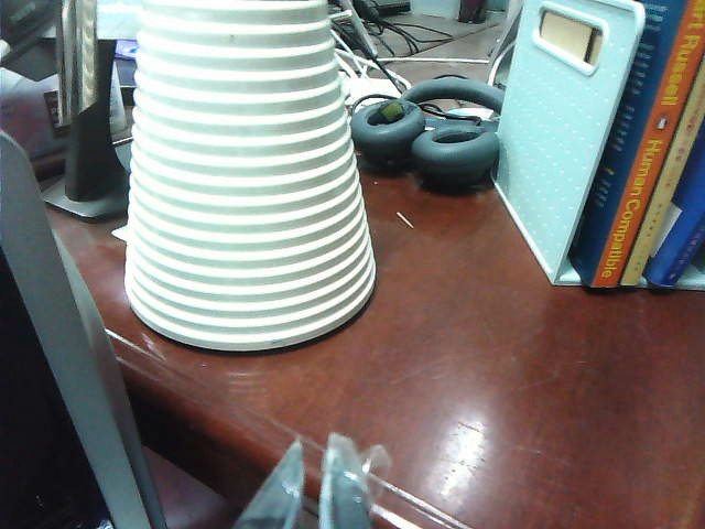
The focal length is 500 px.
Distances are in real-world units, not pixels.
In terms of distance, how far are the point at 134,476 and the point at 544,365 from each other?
8.94 inches

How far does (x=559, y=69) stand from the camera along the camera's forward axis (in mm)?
380

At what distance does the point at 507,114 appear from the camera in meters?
0.494

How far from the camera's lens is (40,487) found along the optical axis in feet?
0.641

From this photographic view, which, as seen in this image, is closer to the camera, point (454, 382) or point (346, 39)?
point (454, 382)

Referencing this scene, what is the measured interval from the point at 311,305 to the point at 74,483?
14.4 centimetres

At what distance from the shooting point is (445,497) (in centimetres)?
22.9

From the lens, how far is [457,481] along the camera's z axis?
0.775ft

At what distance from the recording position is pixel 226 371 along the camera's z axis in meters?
0.289

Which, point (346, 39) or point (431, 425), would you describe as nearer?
point (431, 425)

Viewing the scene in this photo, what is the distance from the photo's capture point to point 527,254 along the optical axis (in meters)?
0.410

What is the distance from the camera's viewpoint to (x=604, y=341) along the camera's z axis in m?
0.322

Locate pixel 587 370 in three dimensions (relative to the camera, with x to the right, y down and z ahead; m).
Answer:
(0.134, 0.062, 0.299)

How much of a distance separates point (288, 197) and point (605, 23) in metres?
0.227

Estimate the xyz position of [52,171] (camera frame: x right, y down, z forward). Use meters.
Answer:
(-0.313, -0.096, 0.508)

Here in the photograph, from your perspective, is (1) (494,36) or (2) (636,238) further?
(1) (494,36)

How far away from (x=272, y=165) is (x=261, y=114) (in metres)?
0.027
